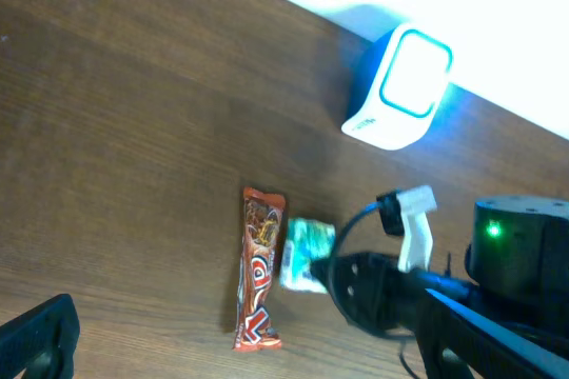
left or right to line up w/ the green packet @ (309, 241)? Right.
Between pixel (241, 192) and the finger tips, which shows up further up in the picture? Pixel (241, 192).
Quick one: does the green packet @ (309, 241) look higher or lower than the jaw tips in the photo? Higher.
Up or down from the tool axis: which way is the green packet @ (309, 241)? Down.
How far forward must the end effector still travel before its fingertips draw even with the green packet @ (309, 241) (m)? ~0.245 m.
